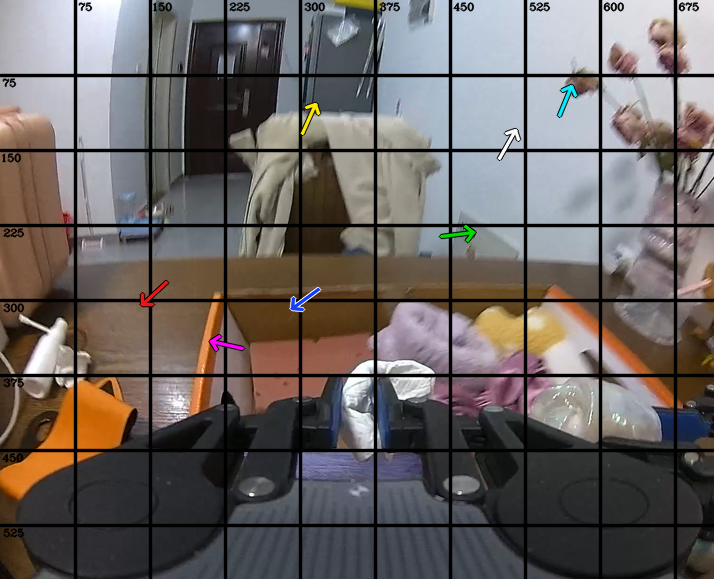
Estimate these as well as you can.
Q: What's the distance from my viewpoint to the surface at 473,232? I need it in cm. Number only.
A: 137.4
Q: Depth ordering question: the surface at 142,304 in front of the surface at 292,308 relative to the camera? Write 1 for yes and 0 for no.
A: 0
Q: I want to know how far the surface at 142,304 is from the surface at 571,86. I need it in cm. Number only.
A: 83.4
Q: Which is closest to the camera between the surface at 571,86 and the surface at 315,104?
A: surface at 571,86
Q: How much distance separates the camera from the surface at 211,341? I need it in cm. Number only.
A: 20.6
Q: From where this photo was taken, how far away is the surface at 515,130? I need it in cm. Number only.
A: 107.5
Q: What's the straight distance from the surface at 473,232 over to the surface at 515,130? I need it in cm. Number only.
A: 46.0
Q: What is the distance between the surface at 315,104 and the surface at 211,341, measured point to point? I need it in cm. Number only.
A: 279.0
